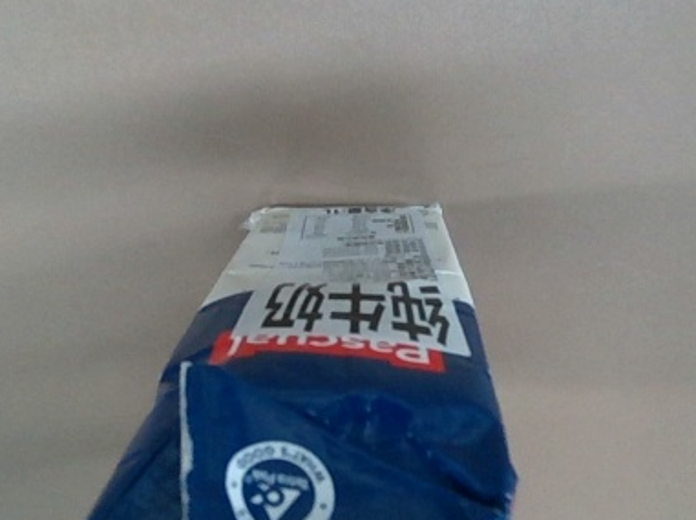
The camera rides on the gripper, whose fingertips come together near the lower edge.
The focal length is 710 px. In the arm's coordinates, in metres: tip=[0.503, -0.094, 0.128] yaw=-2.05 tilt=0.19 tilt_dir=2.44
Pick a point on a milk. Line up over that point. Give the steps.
Milk: at (333, 411)
Where the gripper would land: (358, 299)
Gap right in the image ≈ 0.004 m
Gap up in the image ≈ 0.040 m (as if seen from straight overhead; perspective puts the point's pixel below the landing spot)
Image right, in the arm's axes = (cos(yaw), sin(yaw)) = (cos(-2.05), sin(-2.05)) = (-0.461, -0.887)
Image up, in the arm's axes = (-sin(yaw), cos(yaw)) = (0.887, -0.461)
Move = gap right · image right + gap up · image up = 0.004 · (-0.461, -0.887) + 0.040 · (0.887, -0.461) = (0.034, -0.022) m
Goal = tip + move = (0.503, -0.094) + (0.034, -0.022) = (0.537, -0.116) m
Distance to move = √(0.034² + (-0.022)²) = 0.040 m
Lined up already (within 0.02 m)? 0.040 ≥ 0.02, so no
